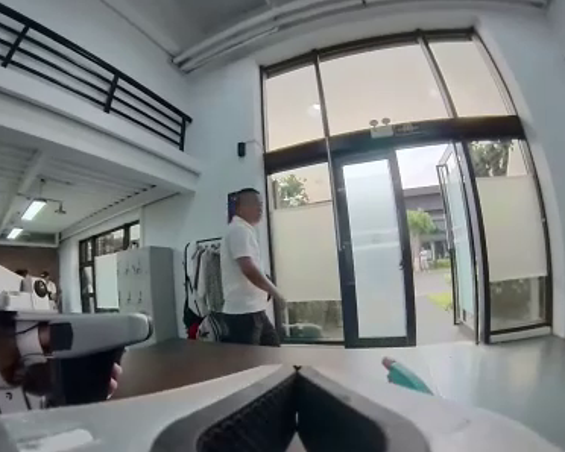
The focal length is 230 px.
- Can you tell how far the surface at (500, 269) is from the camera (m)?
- 1.9 m.
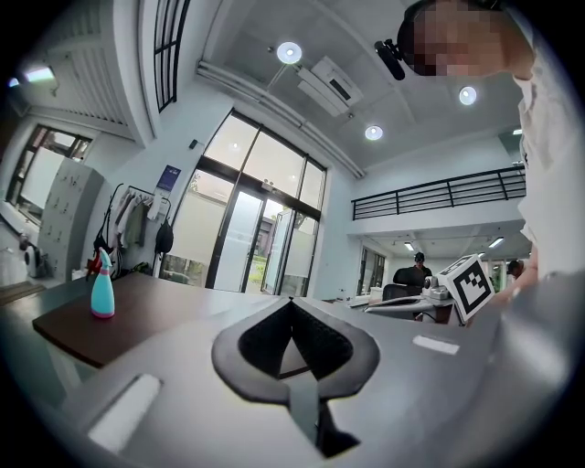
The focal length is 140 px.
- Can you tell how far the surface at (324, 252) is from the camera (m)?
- 3.8 m.
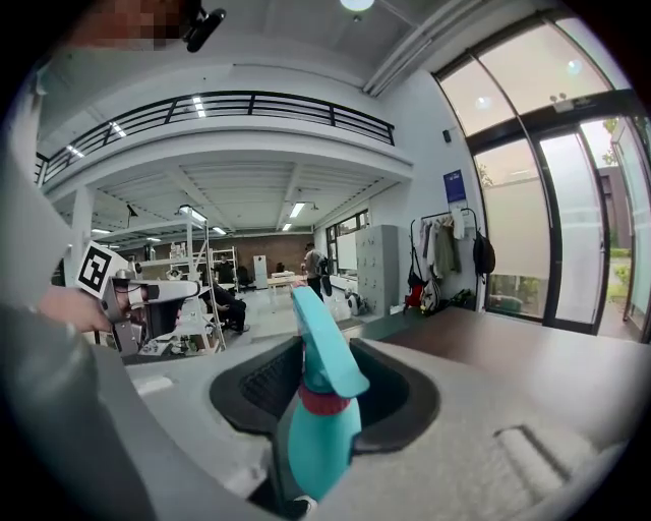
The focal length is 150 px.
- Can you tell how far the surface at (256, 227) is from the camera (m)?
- 5.0 m.
